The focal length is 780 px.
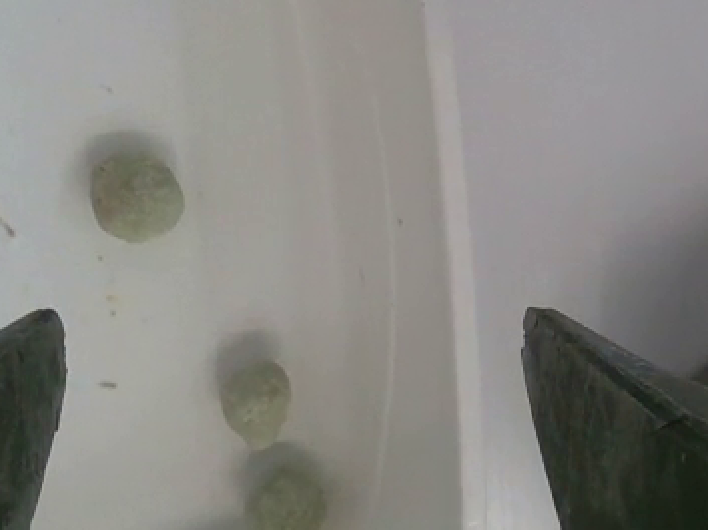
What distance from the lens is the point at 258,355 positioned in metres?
0.301

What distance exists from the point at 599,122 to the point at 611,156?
16 millimetres

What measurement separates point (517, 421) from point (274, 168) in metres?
0.152

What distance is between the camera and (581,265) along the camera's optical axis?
339mm

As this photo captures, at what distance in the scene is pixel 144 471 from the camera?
0.295 metres

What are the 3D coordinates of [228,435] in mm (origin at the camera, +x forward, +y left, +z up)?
(303, 49, -66)

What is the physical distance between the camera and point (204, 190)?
28.5 cm

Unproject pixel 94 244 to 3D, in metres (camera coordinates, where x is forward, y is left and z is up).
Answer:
(0.277, 0.095, 0.008)

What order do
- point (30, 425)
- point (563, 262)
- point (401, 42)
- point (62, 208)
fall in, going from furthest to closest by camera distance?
point (563, 262) > point (62, 208) > point (401, 42) > point (30, 425)

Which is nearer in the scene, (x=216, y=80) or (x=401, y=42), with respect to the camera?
(x=401, y=42)

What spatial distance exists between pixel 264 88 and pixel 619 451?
21.1 cm

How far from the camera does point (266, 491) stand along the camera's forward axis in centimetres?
31.0

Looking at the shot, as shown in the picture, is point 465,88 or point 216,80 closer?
point 216,80

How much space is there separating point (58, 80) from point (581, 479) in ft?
0.725

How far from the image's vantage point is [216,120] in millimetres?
283

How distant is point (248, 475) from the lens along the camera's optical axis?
0.307 meters

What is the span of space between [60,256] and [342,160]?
0.110 meters

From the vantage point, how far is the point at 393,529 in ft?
1.055

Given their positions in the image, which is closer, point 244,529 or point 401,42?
point 401,42

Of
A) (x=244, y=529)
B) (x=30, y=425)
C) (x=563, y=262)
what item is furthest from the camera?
(x=563, y=262)

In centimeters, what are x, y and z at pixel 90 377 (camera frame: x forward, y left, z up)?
(28.3, 9.8, -4.2)

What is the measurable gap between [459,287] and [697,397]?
151 mm

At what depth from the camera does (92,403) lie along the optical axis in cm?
28.5
